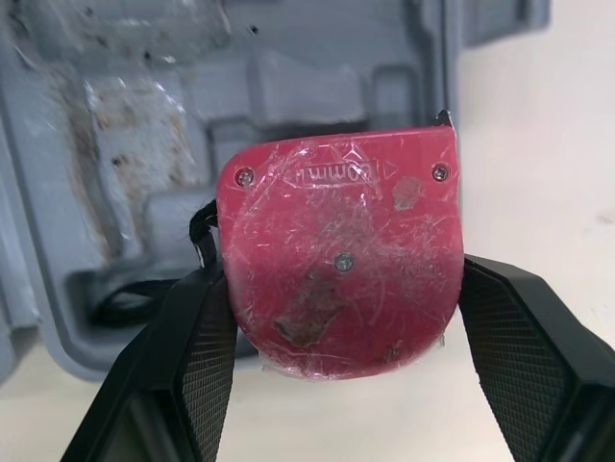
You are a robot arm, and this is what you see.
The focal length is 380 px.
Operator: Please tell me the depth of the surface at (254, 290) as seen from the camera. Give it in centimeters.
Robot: Looks like 8.5 cm.
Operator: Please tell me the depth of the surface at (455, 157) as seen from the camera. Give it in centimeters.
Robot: Estimated at 8.7 cm.
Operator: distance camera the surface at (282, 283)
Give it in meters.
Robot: Roughly 0.085 m from the viewpoint.
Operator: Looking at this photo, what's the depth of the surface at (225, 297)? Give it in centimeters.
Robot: Approximately 8.7 cm.
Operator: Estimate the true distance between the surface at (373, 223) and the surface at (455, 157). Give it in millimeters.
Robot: approx 25 mm
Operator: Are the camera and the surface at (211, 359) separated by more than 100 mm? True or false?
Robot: False.
